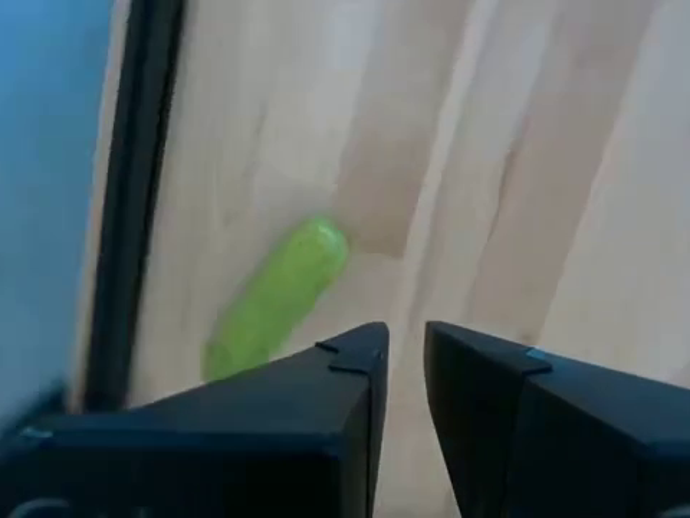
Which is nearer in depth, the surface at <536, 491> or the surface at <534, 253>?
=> surface at <536, 491>
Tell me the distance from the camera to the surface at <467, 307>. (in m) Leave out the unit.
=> 0.275
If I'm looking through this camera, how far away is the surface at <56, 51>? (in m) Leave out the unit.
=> 0.267
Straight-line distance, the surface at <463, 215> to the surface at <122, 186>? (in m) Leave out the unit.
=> 0.191
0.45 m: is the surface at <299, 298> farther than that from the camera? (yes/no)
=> No
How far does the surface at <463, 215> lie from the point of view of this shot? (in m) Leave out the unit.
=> 0.265
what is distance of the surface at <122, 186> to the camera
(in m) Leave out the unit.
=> 0.262
